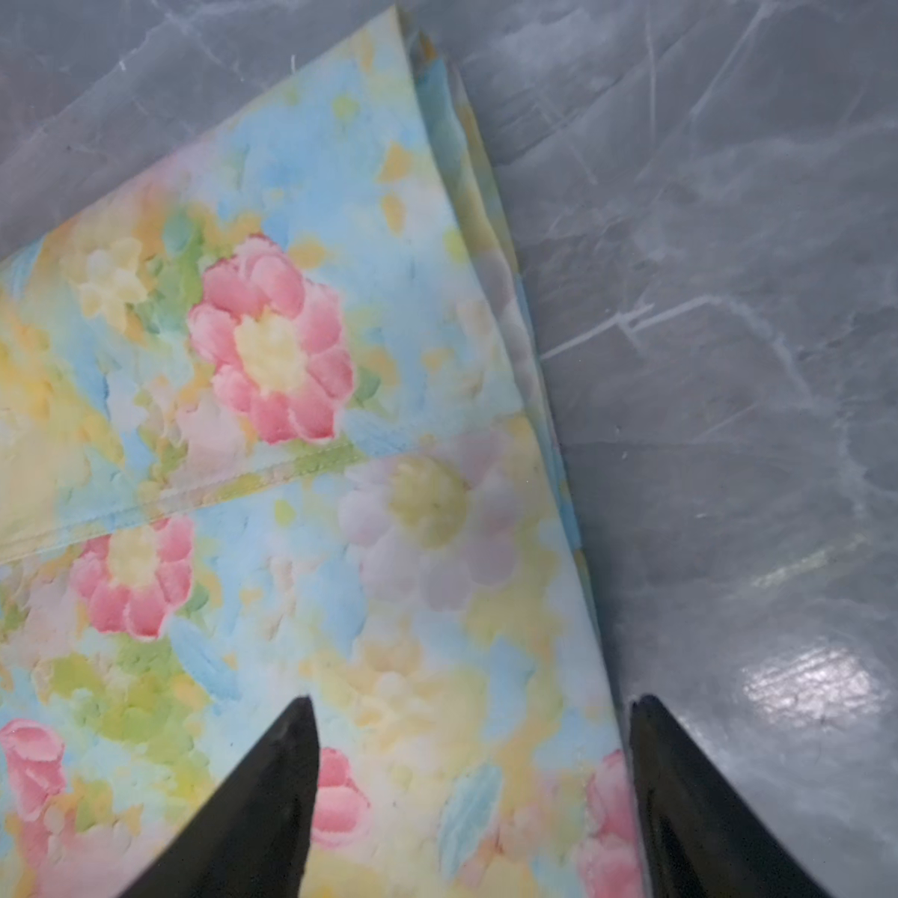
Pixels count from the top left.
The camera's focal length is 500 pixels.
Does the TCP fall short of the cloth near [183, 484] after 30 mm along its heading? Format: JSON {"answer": true}
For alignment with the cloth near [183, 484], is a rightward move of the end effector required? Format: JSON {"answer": false}
